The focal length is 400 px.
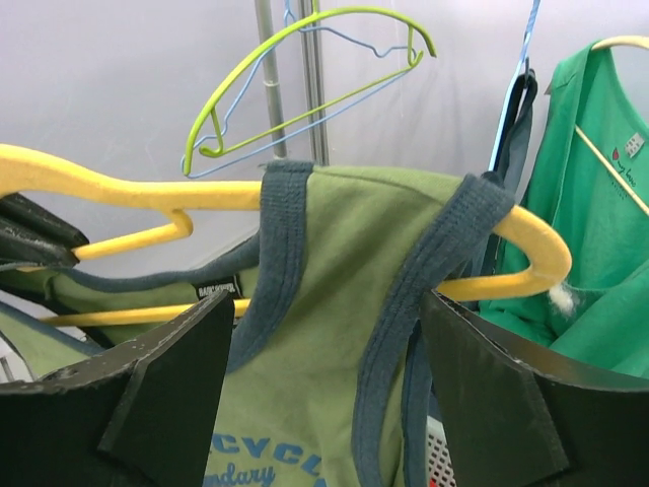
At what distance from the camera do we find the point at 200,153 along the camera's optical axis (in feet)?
2.534

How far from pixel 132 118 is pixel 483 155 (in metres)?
0.610

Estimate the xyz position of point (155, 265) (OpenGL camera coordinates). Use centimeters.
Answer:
(-35.6, -3.6, -81.4)

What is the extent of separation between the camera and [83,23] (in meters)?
0.560

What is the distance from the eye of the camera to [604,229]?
401 millimetres

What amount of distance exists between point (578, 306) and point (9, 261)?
483 millimetres

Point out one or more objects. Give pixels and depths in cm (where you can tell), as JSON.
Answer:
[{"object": "hanger", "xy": [101, 183]}, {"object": "shoulder strap", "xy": [335, 233], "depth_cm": 14.0}]

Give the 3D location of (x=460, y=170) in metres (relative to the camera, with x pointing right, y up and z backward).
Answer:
(0.252, 0.147, -0.756)

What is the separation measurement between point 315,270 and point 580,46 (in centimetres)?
56.1

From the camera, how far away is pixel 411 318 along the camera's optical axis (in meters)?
0.152

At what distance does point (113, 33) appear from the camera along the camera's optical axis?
0.590m

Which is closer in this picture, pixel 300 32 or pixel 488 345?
pixel 488 345

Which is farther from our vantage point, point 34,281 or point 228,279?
point 34,281

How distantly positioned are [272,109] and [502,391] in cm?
56.4

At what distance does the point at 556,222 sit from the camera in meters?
0.483

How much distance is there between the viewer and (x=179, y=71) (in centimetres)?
68.4

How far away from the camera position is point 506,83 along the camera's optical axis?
60.5 centimetres

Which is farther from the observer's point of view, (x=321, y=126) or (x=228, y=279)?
(x=321, y=126)
